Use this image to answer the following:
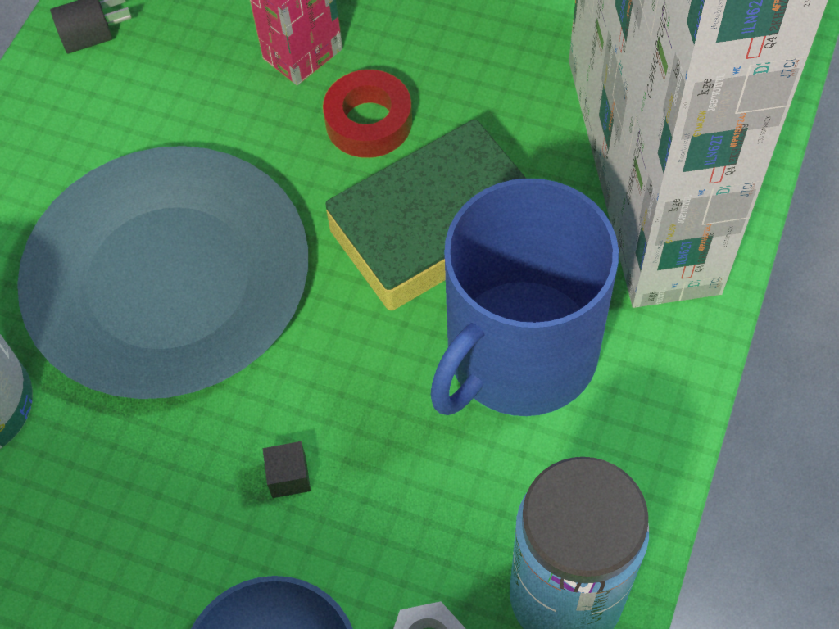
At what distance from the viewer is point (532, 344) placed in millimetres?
668

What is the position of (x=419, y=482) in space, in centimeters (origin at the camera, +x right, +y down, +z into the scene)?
(0.0, 9.7, 73.5)

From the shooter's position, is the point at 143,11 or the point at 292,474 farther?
the point at 143,11

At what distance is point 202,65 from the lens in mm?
883

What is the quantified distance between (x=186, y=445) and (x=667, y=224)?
0.30m

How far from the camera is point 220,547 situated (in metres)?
0.72

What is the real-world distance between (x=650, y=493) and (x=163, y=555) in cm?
27.7

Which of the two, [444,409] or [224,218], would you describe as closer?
[444,409]

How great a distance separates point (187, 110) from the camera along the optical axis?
2.840 ft

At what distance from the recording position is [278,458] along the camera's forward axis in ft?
2.37

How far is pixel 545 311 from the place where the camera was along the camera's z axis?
77.9 cm

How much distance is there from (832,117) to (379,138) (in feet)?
3.58

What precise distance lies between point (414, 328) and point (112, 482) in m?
0.20

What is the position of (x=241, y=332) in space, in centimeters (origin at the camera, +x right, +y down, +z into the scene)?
(-10.8, 1.1, 77.2)

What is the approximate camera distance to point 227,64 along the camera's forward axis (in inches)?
34.75

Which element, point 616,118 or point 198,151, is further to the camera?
point 198,151

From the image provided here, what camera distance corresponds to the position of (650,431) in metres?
0.74
